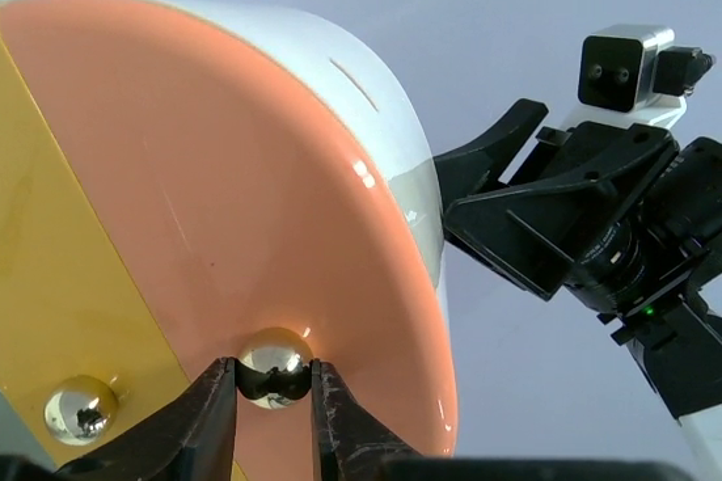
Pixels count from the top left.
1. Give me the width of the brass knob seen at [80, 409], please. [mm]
Around 23 mm, I'd say.
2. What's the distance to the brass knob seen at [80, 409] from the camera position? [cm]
That's 16.7 cm.
